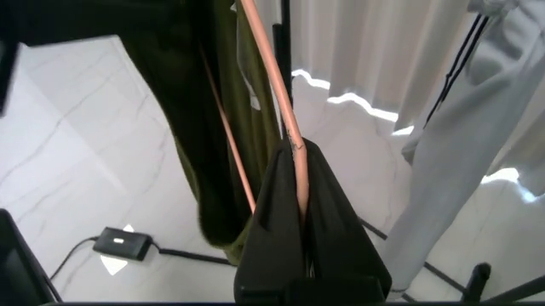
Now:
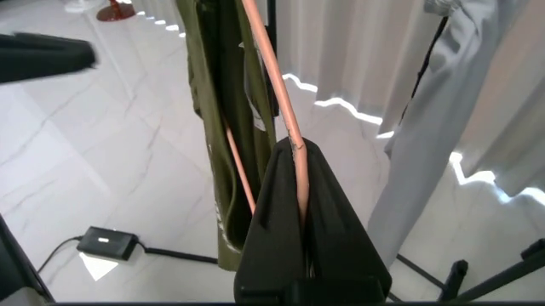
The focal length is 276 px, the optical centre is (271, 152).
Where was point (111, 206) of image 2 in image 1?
[126, 206]
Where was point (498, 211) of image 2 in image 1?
[522, 211]
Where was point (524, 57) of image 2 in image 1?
out of view
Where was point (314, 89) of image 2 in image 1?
[326, 86]
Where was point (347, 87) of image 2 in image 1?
[360, 83]
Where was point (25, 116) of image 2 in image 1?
[41, 117]
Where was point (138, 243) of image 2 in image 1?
[152, 244]
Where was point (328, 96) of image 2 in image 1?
[341, 92]
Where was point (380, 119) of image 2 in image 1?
[395, 116]
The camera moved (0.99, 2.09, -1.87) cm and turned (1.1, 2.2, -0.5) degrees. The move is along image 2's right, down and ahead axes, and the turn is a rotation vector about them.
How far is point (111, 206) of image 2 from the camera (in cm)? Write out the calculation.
Same point in image 1: (126, 206)
Lens distortion: small
Without the rotation = (126, 206) rotated by (-1.1, -2.2, 0.5) degrees = (111, 211)
Disparity in y = 211 - 206 = 5 px, too small to triangulate
Depth ≈ 123.0 cm
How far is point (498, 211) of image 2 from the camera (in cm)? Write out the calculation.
Same point in image 1: (522, 211)
Lens distortion: small
Without the rotation = (522, 211) rotated by (-1.1, -2.2, 0.5) degrees = (504, 217)
Disparity in x = 504 - 498 = 6 px, too small to triangulate
Depth ≈ 112.1 cm
